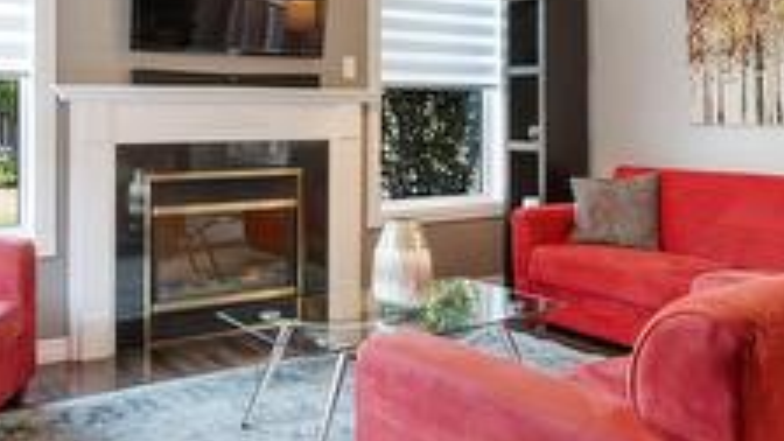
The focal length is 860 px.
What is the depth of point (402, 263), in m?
2.907
